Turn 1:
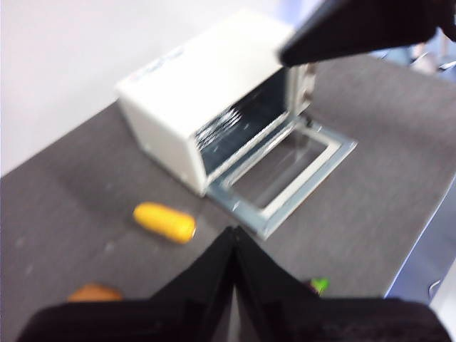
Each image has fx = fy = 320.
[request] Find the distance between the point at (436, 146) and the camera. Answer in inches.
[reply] 27.5 in
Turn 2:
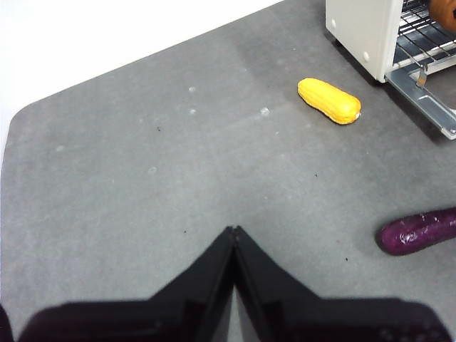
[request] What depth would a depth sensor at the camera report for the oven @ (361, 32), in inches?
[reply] 21.2 in
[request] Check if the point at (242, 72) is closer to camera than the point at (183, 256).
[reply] no
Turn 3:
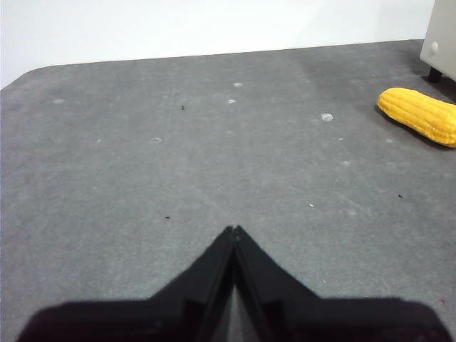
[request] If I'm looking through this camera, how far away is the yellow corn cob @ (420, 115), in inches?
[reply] 14.7 in
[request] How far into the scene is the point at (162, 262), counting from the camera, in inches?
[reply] 10.0 in
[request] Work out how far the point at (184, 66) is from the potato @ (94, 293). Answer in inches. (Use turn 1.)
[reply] 16.5 in
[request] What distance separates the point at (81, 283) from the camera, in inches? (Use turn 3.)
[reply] 9.5 in
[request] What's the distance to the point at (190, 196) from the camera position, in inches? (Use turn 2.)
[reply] 20.6 in
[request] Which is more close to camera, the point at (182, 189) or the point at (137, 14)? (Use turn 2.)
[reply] the point at (182, 189)
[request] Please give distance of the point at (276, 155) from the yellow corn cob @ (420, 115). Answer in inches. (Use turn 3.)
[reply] 6.8 in
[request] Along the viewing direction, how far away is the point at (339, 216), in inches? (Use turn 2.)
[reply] 17.5 in
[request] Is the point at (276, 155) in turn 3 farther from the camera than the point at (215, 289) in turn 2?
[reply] yes
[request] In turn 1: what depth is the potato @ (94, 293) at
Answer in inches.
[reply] 20.3 in
